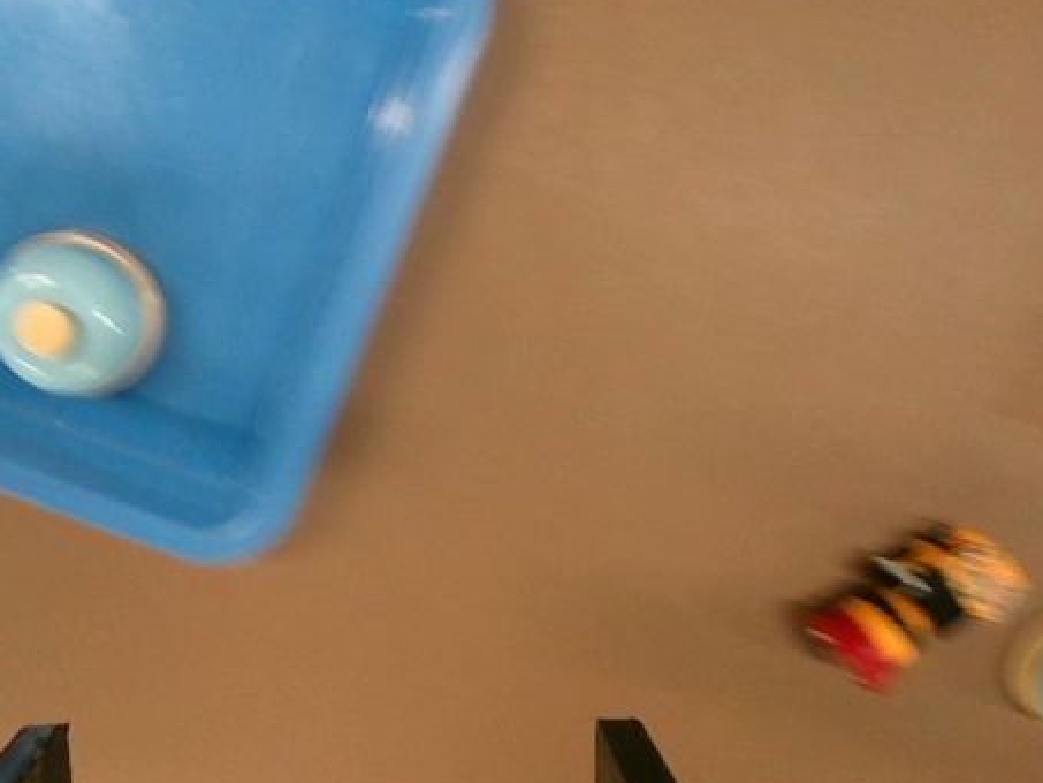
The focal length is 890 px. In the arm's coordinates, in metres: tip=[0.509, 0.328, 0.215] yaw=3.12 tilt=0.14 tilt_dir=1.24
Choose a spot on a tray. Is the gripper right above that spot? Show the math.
Tray: pixel (199, 63)
Where the gripper would land: (383, 422)
Error right in the image ≈ -0.068 m
Error up in the image ≈ 0.145 m
Image right, in the arm's axes = (cos(yaw), sin(yaw)) = (cos(3.12), sin(3.12)) = (-1.000, 0.022)
Image up, in the arm's axes = (-sin(yaw), cos(yaw)) = (-0.022, -1.000)
Move = error right × image right + error up × image up = -0.068 × (-1.000, 0.022) + 0.145 × (-0.022, -1.000) = (0.065, -0.146) m
New position = tip + move = (0.509, 0.328) + (0.065, -0.146) = (0.574, 0.182) m
Length of the move = √(0.065² + (-0.146)²) = 0.160 m
Lined up (within 0.02 m)? 0.160 ≥ 0.02, so no
